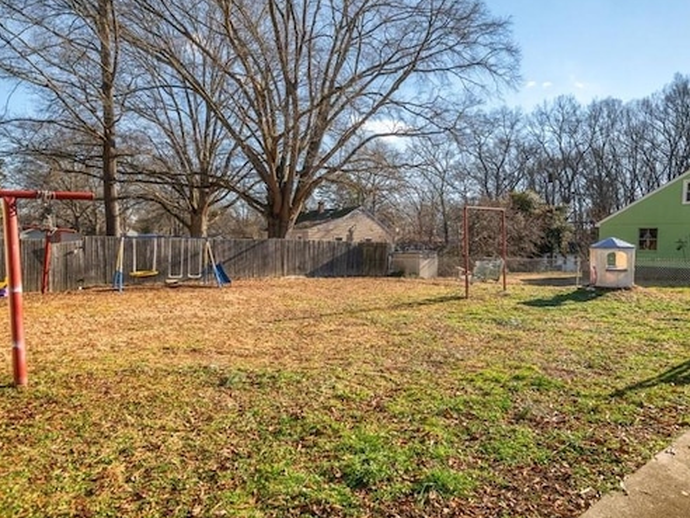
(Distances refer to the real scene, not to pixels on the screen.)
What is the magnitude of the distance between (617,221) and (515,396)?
75.4 ft

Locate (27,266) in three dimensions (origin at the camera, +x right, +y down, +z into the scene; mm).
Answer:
(-8212, 180, 12100)

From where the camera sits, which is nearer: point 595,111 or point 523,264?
point 523,264

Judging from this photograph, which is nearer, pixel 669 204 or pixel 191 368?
pixel 191 368

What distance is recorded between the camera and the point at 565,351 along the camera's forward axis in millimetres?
5888

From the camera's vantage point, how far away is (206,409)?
3.83 m

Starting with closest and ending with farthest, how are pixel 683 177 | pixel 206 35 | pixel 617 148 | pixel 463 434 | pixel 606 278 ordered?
pixel 463 434 < pixel 606 278 < pixel 206 35 < pixel 683 177 < pixel 617 148

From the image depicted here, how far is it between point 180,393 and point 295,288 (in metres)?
9.92

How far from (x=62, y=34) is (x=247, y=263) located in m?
8.90

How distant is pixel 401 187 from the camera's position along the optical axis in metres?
20.8

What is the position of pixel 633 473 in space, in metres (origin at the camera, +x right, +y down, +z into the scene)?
(1.74, 1.29, 2.76)

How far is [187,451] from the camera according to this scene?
307cm

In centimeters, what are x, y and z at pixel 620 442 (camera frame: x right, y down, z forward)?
(190, 127, 316)

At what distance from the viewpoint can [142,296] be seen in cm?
1146

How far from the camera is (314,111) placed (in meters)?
18.8

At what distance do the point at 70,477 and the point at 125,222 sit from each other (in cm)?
3966

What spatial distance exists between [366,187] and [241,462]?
17946 millimetres

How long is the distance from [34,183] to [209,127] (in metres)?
8.32

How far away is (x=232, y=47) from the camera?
16.7m

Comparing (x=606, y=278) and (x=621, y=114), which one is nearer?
(x=606, y=278)

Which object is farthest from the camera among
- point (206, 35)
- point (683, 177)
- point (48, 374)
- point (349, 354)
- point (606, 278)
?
point (683, 177)

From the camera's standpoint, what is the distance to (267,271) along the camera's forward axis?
58.8ft

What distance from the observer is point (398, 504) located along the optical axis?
8.14 feet
